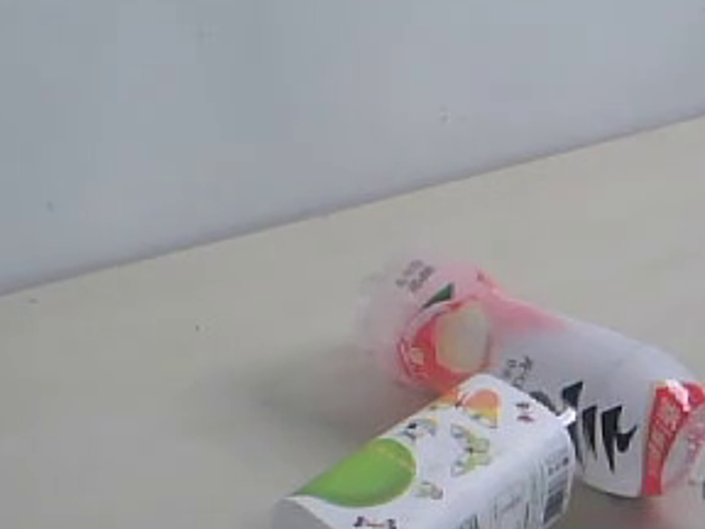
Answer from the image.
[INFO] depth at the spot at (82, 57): 0.624 m
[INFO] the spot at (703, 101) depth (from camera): 0.849 m
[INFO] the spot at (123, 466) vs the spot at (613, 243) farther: The spot at (613, 243)
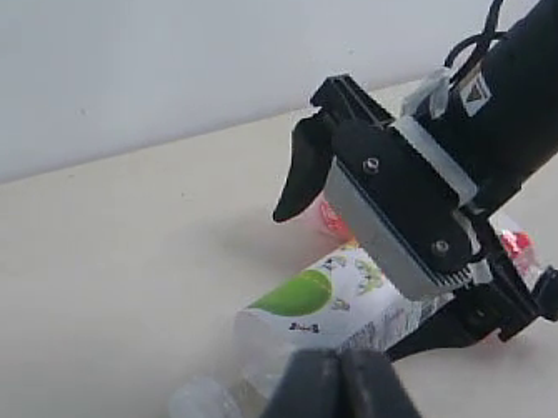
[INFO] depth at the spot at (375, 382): 0.104 m
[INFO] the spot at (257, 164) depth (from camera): 0.673 m
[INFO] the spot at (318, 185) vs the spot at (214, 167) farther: The spot at (214, 167)
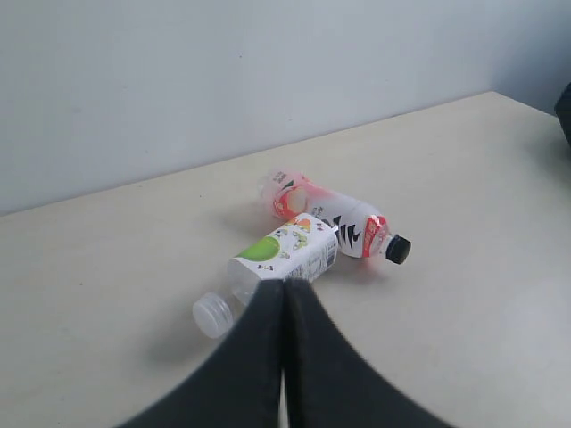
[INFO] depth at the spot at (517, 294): 0.497 m
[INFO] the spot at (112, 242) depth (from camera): 0.546 m
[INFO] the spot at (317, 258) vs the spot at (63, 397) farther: The spot at (317, 258)
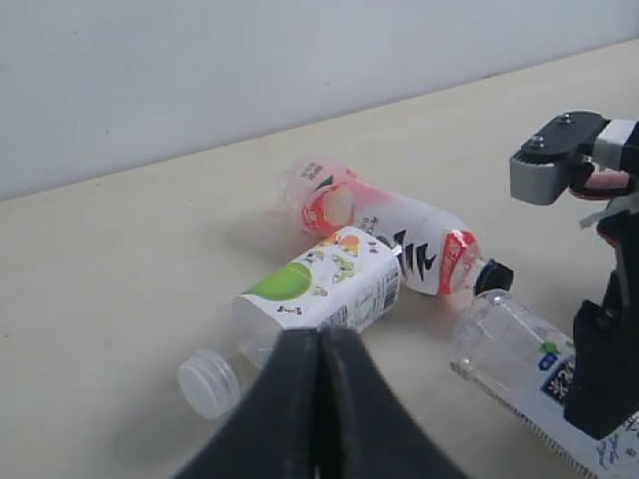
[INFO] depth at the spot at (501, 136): 0.745 m
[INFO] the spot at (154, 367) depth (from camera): 0.476 m
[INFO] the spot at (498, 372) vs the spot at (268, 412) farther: The spot at (498, 372)
